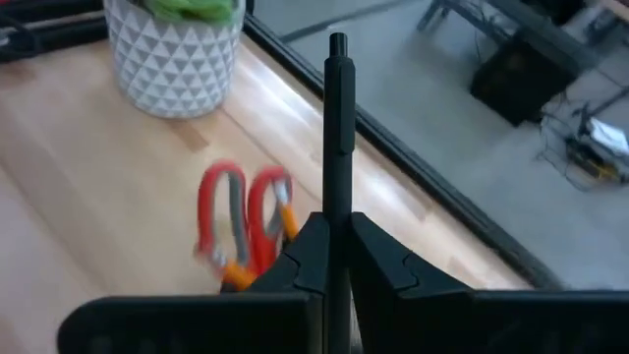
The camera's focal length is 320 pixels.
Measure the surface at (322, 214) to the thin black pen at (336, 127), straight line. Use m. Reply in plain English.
0.029 metres
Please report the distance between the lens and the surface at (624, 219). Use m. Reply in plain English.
Somewhere near 2.189 metres.
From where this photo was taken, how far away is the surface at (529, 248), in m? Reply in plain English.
About 1.726 metres from the camera.
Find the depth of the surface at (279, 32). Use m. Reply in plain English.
Looks like 1.875 metres.
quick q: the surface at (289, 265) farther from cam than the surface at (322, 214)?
No
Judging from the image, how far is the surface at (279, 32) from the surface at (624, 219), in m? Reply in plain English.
I'd say 2.622 metres.
